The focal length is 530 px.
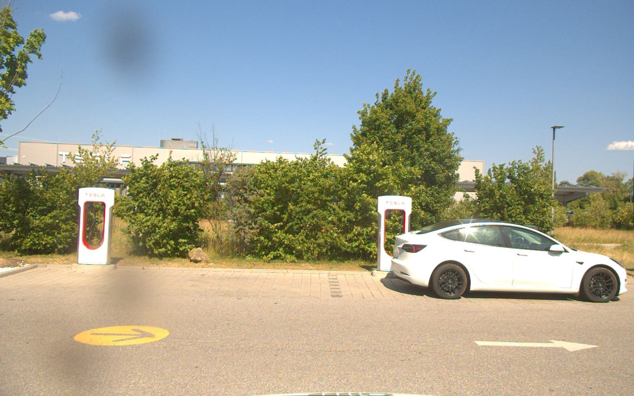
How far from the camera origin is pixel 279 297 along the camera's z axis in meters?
9.65

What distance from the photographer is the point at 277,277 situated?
39.3ft

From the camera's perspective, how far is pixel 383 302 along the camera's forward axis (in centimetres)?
924

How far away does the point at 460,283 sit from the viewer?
33.7 feet

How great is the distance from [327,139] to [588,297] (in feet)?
83.1

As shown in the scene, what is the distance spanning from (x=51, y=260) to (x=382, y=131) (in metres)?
10.6

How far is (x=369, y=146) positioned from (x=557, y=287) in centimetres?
637

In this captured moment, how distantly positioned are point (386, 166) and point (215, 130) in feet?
18.4

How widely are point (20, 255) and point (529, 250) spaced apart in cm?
1294

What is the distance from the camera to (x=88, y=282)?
1063 cm

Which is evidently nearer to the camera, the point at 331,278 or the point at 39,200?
the point at 331,278

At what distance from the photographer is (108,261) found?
12353 millimetres

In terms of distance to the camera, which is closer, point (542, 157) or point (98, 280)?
point (98, 280)

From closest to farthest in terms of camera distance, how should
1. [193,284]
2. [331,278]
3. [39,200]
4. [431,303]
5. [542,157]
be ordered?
[431,303], [193,284], [331,278], [39,200], [542,157]

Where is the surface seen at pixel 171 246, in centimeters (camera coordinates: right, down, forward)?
(-412, 136, 1458)

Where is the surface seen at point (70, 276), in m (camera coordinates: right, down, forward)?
(-5.41, 1.66, 11.44)

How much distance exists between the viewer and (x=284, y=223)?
1481cm

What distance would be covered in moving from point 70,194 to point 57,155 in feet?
213

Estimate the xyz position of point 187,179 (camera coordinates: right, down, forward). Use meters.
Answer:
(-3.82, -0.42, 15.13)

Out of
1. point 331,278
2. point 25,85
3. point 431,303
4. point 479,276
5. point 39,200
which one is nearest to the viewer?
point 431,303

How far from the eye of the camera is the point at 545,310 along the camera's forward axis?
8.83 metres

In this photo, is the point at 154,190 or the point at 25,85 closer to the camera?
the point at 25,85

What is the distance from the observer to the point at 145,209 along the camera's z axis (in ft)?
48.8
